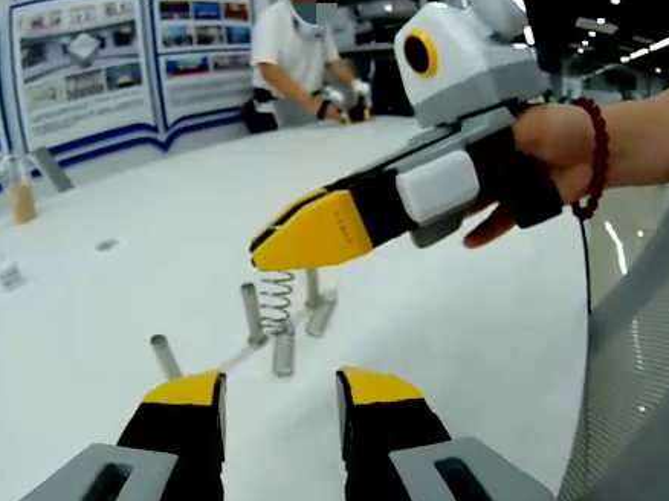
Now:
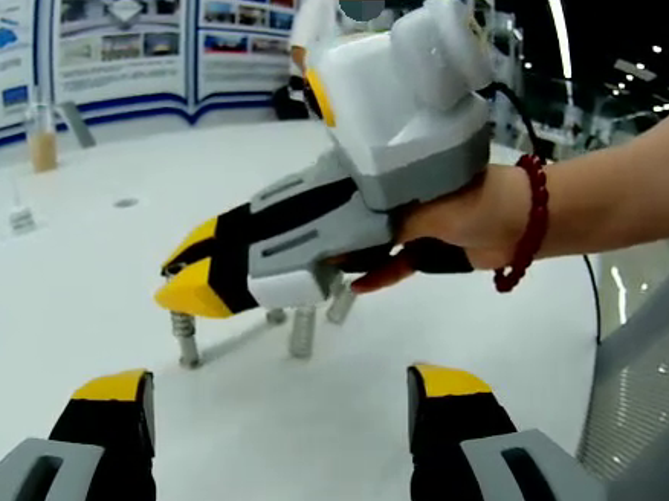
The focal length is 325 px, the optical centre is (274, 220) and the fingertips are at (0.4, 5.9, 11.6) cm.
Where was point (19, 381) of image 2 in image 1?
[33, 430]
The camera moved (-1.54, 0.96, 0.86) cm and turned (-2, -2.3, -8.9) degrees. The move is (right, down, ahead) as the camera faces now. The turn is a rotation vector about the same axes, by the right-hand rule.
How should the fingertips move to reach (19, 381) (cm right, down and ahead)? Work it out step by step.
Same point in image 1: (33, 430)
Lens distortion: too large to triangulate
Depth by eye ≈ 16.4 cm
Right of the camera ≈ -19.1 cm
Down from the camera ≈ 12.1 cm
From the fingertips = (right, down, depth) − fingertips = (-19.1, 12.1, 16.4) − (0.4, 5.9, 11.6) = (-19.5, 6.2, 4.8) cm
Would closing now pinch that exact spot? no
